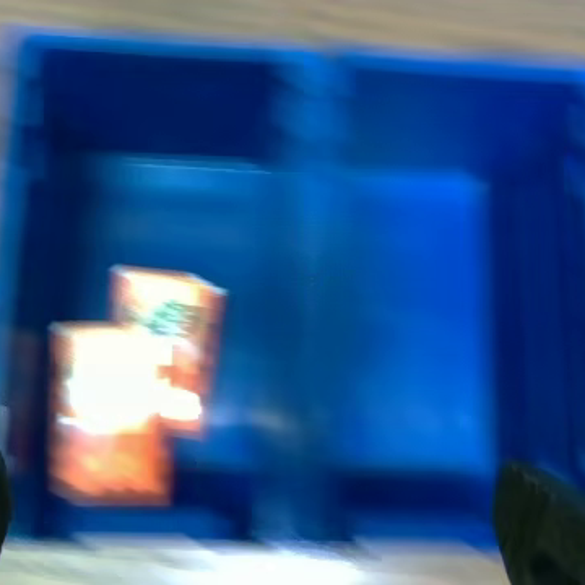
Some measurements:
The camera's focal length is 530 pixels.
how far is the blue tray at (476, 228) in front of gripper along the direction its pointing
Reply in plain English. The axial distance from the jaws to the blue tray at (476, 228) is 169 millimeters.
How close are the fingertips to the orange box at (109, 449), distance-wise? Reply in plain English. Measured from the fingertips, the orange box at (109, 449) is 111 millimeters away.
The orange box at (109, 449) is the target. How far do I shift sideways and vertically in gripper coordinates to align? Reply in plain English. In the tool frame, pointing the fingers straight at the orange box at (109, 449) calls for a shift of 53 millimeters left and 63 millimeters down.
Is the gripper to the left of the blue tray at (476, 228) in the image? yes
